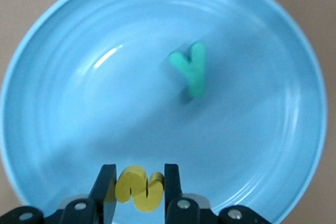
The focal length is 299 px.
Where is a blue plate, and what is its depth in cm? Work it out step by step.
Pixel: (86, 112)
Endpoints: (2, 84), (325, 98)
Span in the image = sqrt((325 - 2)^2 + (98 - 84)^2) = 323 px
Physical span: about 18.9 cm
Distance from the camera = focal length * physical span / span in the image = 299 * 18.9 / 323 = 17.5 cm
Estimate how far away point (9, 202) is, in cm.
21.0
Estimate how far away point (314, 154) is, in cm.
18.7
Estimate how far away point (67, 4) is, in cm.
16.7
